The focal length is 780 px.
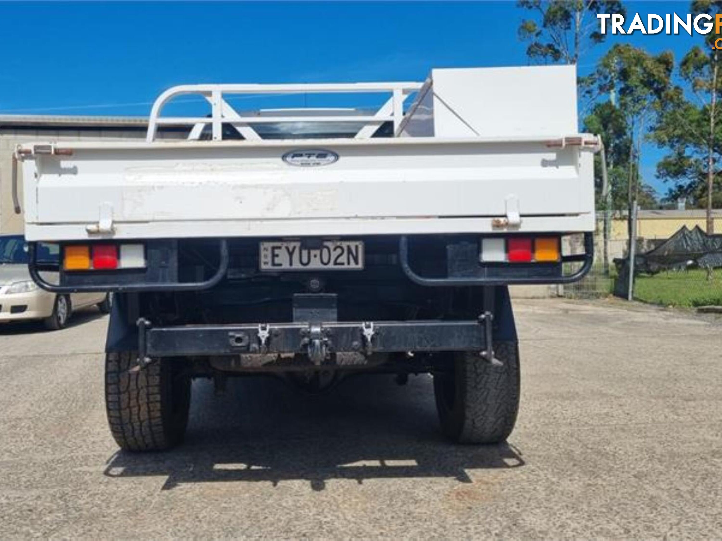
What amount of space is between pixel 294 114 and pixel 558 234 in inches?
126

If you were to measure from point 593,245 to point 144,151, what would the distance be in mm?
2225

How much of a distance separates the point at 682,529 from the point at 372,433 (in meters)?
2.13

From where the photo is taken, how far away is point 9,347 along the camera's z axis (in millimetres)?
9606

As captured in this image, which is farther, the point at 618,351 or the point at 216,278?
the point at 618,351

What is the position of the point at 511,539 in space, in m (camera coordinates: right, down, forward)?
(0.64, 1.15, 3.36)

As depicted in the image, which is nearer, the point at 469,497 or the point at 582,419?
the point at 469,497

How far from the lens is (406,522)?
3561 mm

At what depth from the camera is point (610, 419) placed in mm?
5566

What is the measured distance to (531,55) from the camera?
28.3 meters

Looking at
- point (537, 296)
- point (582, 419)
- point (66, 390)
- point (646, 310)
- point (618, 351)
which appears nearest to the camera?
point (582, 419)

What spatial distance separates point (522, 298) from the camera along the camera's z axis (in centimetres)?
1710

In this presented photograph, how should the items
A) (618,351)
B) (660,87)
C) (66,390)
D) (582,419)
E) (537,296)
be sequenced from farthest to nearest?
(660,87) → (537,296) → (618,351) → (66,390) → (582,419)

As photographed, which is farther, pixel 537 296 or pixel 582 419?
pixel 537 296

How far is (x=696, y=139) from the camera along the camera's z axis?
2820 centimetres

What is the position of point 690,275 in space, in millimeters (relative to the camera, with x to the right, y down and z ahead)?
(8141, 134, 19823)

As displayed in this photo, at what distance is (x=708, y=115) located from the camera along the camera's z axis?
91.9ft

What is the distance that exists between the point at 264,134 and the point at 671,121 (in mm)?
24835

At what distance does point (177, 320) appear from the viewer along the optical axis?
4.17m

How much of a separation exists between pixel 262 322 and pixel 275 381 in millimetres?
3028

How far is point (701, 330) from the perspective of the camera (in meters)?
11.0

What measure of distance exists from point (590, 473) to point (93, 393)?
13.6ft

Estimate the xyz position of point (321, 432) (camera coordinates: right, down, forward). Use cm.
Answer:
(-26, 108, 518)
